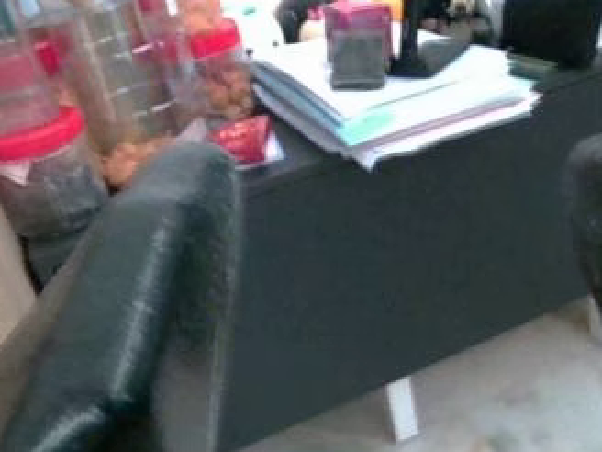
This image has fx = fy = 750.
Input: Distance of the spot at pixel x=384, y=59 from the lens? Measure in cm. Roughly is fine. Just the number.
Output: 80
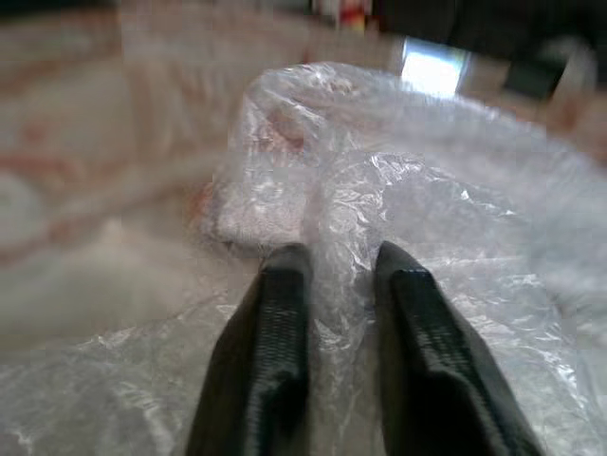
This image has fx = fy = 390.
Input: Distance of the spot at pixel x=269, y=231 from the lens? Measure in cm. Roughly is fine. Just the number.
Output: 13
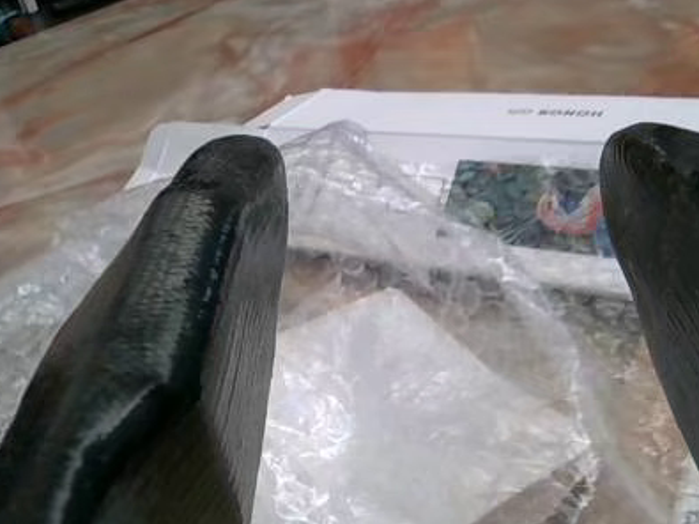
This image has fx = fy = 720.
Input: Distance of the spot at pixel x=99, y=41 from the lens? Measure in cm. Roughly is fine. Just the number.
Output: 62
